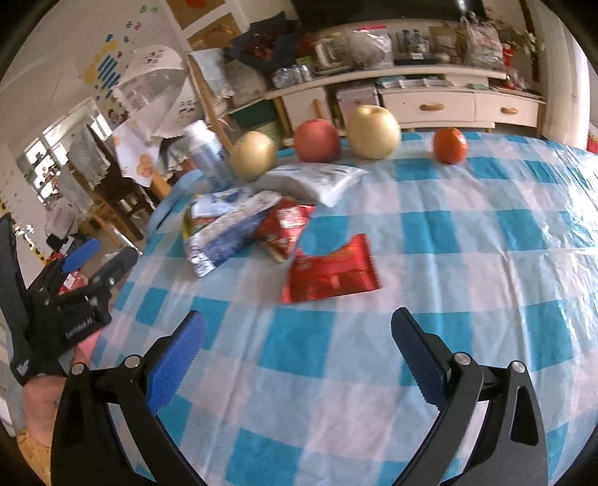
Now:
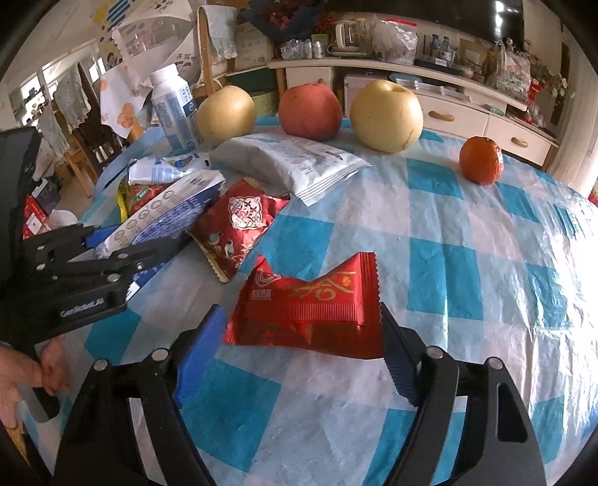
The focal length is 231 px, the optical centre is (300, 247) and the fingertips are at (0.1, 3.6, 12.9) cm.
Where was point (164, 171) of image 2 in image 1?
[220, 208]
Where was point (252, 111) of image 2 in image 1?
[273, 147]
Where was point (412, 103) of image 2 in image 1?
[388, 119]
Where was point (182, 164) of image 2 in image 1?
[233, 198]
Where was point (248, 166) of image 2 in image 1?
[284, 189]
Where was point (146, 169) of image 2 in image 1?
[205, 206]
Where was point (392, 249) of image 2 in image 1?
[389, 222]
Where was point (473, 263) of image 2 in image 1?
[448, 219]
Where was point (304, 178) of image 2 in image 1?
[324, 191]
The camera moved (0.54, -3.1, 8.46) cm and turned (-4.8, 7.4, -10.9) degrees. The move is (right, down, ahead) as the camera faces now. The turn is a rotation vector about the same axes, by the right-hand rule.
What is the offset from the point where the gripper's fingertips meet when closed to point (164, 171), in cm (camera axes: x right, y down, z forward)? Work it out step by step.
Same point in image 1: (220, 208)
Lens distortion: too large to triangulate
Estimated depth ≈ 18.4 cm
Right of the camera ≈ -13.0 cm
Down from the camera ≈ -7.3 cm
From the fingertips = (right, down, depth) - fingertips = (-13.0, -7.3, 18.4) - (0.1, 3.6, 12.9) = (-13.1, -10.9, 5.5) cm
Between the fingers? no
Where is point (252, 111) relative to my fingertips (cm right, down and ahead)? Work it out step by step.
Same point in image 1: (273, 147)
Lens distortion: too large to triangulate
Estimated depth ≈ 24.8 cm
Right of the camera ≈ -6.0 cm
Down from the camera ≈ -17.1 cm
From the fingertips = (right, down, depth) - fingertips = (-6.0, -17.1, 24.8) - (0.1, 3.6, 12.9) = (-6.1, -20.7, 11.9) cm
Between the fingers? no
